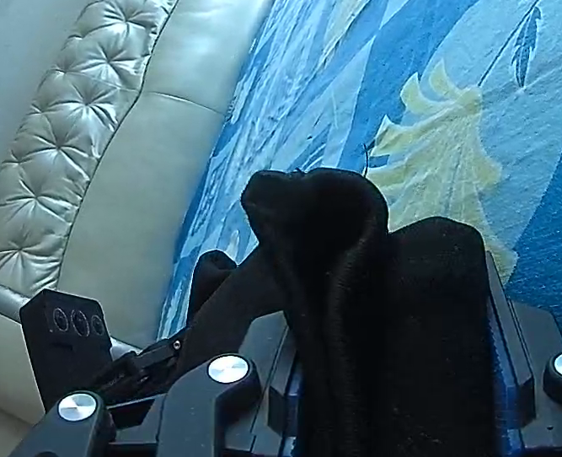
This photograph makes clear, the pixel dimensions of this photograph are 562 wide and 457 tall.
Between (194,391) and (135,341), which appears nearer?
(194,391)

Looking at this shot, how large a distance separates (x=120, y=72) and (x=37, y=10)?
533mm

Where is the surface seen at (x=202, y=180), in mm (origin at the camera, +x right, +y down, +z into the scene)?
(-190, -111, 1232)

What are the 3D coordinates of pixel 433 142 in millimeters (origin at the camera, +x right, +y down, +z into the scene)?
(49, -27, 159)

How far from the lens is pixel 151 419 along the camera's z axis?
8.2 cm

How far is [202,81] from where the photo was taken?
4.282ft

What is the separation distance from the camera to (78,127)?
50.39 inches

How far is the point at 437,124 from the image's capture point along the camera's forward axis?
6.30 inches

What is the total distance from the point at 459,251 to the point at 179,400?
0.06 m

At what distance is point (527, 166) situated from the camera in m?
0.11

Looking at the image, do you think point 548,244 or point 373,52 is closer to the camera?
point 548,244

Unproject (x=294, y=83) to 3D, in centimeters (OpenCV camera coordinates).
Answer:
(1.2, -14.8, 51.6)

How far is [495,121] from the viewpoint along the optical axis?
127 mm

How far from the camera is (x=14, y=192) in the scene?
1.22m

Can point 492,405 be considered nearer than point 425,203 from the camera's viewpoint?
Yes

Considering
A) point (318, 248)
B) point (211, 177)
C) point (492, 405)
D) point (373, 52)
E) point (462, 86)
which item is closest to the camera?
point (492, 405)

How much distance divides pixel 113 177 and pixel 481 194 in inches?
47.55

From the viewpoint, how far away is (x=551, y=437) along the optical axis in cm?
6.3

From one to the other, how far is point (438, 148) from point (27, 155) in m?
1.33

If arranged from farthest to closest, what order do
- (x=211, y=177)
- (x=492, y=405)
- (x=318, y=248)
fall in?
(x=211, y=177), (x=318, y=248), (x=492, y=405)

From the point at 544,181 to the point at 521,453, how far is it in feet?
0.21

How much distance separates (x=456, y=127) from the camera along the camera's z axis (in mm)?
148
